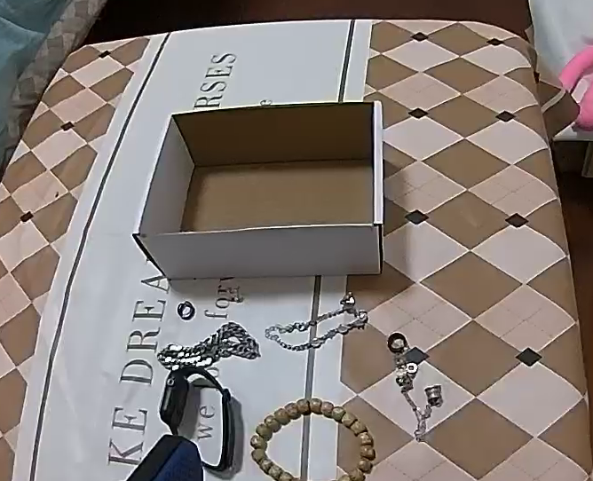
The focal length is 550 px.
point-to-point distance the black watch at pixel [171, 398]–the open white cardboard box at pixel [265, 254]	125 millimeters
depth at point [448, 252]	425 millimeters
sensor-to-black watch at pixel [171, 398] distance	365 millimeters
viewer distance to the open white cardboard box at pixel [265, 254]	407 millimeters
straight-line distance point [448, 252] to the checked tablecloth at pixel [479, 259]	26 millimeters
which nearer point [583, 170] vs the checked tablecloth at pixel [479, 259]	The checked tablecloth at pixel [479, 259]
